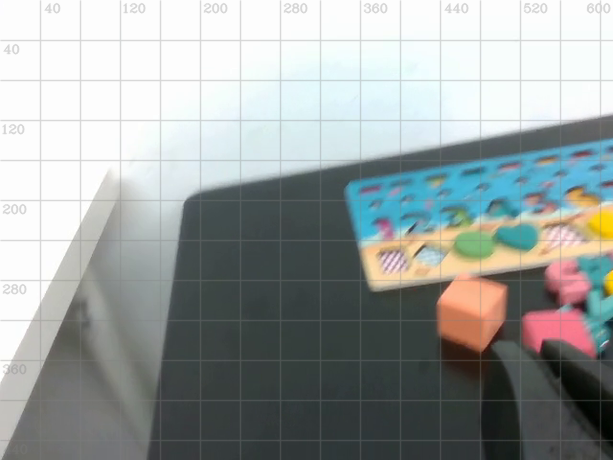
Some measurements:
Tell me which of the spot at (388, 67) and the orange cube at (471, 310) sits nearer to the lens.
the orange cube at (471, 310)

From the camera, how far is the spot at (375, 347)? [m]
0.433m

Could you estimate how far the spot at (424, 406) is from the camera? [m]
0.382m

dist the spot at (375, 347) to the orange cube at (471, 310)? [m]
0.076m

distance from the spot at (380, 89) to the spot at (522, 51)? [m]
0.164m

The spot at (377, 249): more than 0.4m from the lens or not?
yes

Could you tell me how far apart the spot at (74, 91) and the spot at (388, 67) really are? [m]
0.344m

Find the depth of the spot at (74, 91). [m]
0.633m

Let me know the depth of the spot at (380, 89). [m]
0.666m

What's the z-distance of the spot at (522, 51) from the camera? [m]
0.661m

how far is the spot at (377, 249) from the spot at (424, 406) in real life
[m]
0.182m

